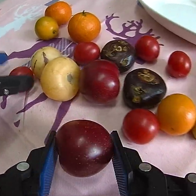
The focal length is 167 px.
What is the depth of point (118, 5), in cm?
28.4
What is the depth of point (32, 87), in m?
0.188
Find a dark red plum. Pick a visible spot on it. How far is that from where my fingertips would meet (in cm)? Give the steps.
Where the fingertips would meet: pixel (86, 139), depth ≈ 12.9 cm
Dark red plum: pixel (84, 148), depth ≈ 9.7 cm
Forward = object depth − fingertip depth = 9.7 − 12.9 = -3.2 cm
Right of the fingertips ≈ -0.1 cm
Down from the fingertips ≈ -0.4 cm
Straight-line distance = √(forward² + right² + down²) = √((-3.2)² + (-0.1)² + (-0.4)²) = 3.2 cm
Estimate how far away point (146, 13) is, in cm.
25.7
